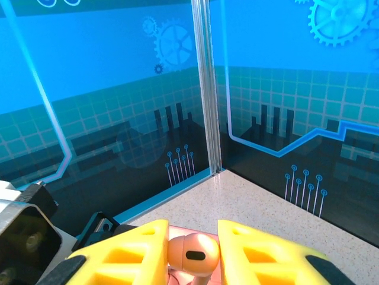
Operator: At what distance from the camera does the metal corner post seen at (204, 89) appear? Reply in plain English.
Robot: It's 32.9 inches away.
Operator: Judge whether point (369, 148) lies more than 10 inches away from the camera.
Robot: Yep.
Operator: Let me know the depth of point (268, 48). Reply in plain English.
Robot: 24.4 inches or so.
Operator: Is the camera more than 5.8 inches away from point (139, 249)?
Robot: Nope.
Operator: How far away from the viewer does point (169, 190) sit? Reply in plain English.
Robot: Point (169, 190) sits about 34.7 inches away.
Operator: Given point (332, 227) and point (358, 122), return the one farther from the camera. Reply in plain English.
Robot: Point (332, 227) is the farther one.
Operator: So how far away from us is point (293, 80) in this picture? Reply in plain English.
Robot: The camera is 23.3 inches from point (293, 80).
